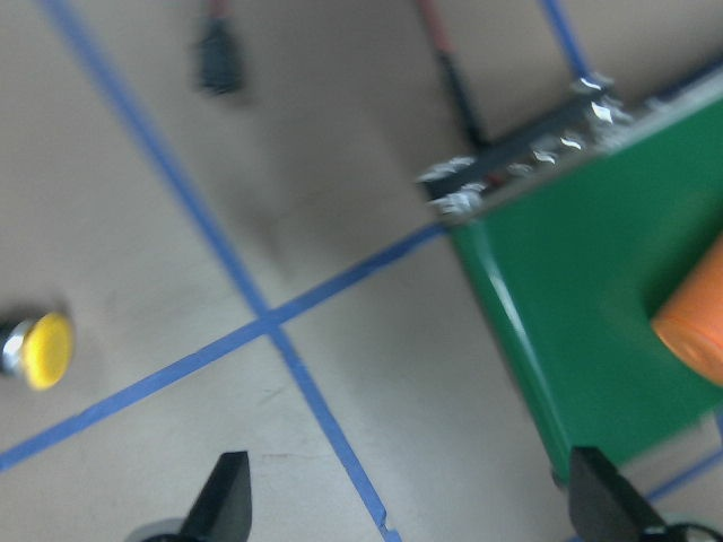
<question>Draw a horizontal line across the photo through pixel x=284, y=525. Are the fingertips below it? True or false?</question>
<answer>False</answer>
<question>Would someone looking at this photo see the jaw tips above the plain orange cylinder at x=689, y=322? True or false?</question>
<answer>False</answer>
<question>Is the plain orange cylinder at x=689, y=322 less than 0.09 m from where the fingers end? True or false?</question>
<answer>False</answer>
